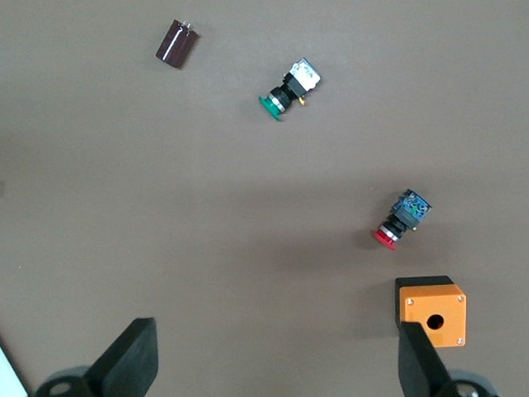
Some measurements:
State the distance between the gripper fingertips and the orange box at (433,312). Use metres. Tell me briefly.

It measures 0.406 metres.

